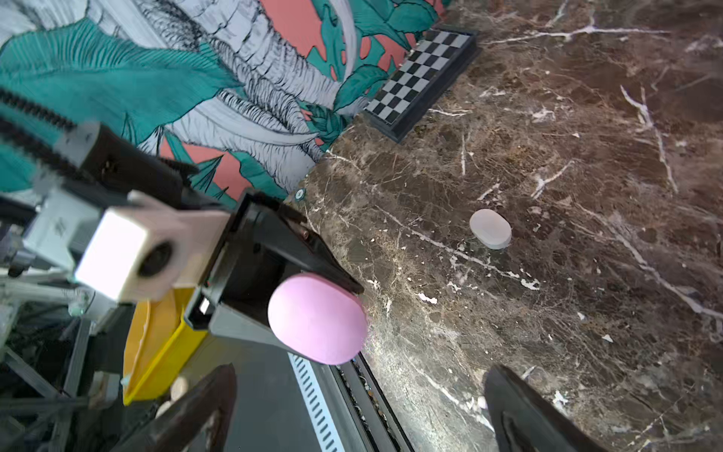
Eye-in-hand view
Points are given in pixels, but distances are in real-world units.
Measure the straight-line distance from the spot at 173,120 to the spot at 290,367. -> Somewhere around 0.531 m.
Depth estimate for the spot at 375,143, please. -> That's 0.599 m.
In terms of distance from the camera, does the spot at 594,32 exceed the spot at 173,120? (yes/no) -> No.
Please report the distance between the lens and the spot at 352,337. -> Depth: 0.145 m.
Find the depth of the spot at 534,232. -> I'd estimate 0.351 m.
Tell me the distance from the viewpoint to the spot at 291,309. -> About 0.143 m from the camera.
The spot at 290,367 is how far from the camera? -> Maybe 0.479 m.
